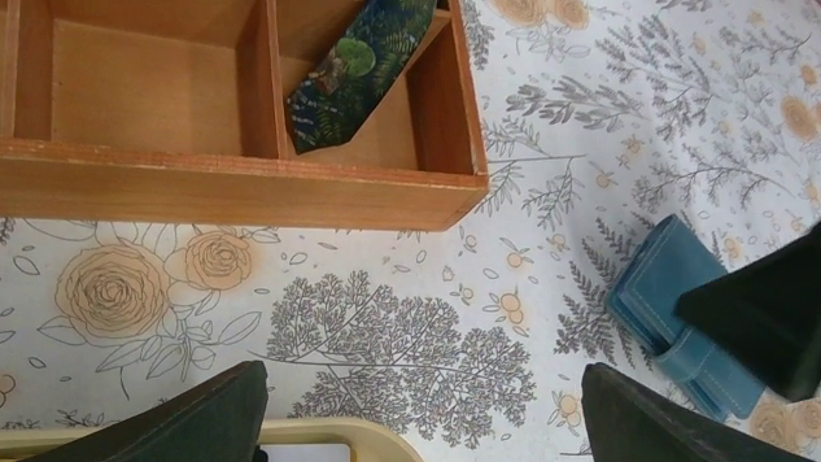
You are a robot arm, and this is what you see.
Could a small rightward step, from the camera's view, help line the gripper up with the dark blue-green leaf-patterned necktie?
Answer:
No
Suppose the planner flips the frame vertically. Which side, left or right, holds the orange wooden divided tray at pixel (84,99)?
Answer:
Left
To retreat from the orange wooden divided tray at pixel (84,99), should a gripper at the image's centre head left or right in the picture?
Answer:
Right
